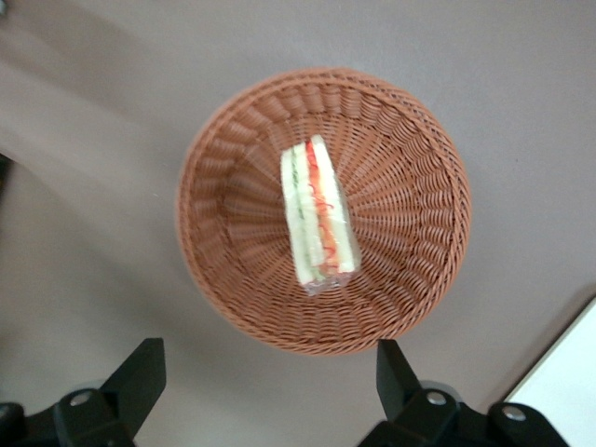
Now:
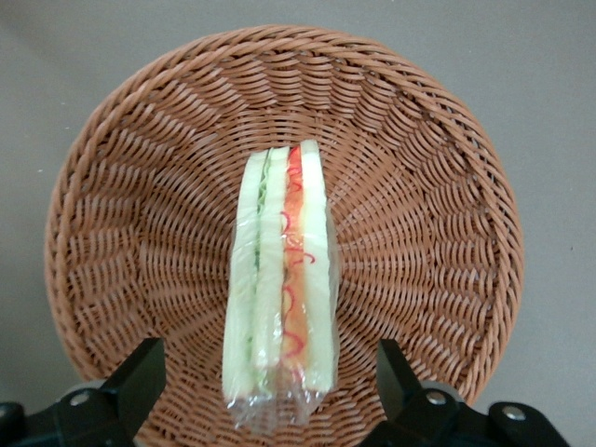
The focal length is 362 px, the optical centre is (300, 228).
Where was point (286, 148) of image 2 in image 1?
[303, 143]
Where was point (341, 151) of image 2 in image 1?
[338, 135]
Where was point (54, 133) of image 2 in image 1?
[158, 169]
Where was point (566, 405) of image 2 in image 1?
[538, 269]
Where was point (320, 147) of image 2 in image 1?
[324, 137]
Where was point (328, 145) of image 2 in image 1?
[329, 134]
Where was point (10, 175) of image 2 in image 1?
[139, 202]
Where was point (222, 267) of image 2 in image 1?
[281, 228]
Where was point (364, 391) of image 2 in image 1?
[391, 287]
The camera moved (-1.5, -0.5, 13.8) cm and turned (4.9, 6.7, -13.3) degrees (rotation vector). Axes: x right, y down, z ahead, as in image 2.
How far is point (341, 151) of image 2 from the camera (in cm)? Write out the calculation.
Match in image 1: (338, 135)
Lens distortion: small
With the camera's turn undone = (338, 135) rotated by (-4.9, -6.7, 13.3) degrees = (312, 174)
Parallax in x = 312 - 341 = -29 px
Pixels from centre = 312 - 300 = 12 px
Depth = (focal length * move right - pixels from centre * move ahead) / parallax = (362 * (-1.5) - 12 * 13.8) / (-29) = (-543 - 165.6) / (-29) = -708.6 / (-29) = 24.4 cm
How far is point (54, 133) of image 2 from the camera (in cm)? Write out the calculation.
Match in image 1: (158, 169)
Lens distortion: small
With the camera's turn undone = (158, 169) rotated by (-4.9, -6.7, 13.3) degrees = (124, 161)
Parallax in x = 124 - 54 = 70 px
Pixels from centre = 124 - 300 = -176 px
Depth = (focal length * move right - pixels from centre * move ahead) / parallax = (362 * (-1.5) - (-176) * 13.8) / 70 = (-543 - (-2428.8)) / 70 = 1885.8 / 70 = 26.9 cm
